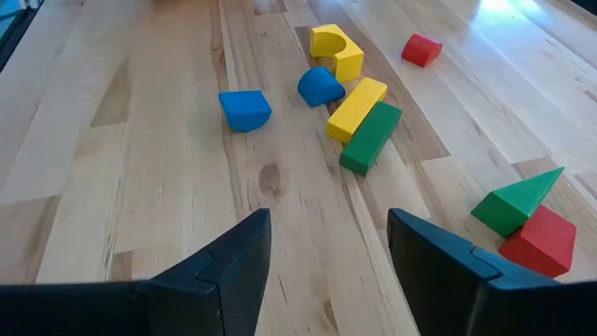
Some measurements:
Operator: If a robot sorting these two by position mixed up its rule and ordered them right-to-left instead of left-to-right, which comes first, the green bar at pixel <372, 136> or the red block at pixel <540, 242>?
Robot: The red block.
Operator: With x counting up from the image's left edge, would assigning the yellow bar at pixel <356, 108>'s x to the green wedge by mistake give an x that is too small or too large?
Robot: Too small.
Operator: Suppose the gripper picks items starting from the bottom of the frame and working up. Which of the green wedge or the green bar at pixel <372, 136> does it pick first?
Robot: The green wedge.
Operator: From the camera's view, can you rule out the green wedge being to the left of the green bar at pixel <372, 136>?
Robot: Yes.
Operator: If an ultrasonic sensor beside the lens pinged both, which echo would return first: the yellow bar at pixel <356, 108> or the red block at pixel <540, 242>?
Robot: The red block.
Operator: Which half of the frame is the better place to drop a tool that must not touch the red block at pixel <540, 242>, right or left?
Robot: Left.
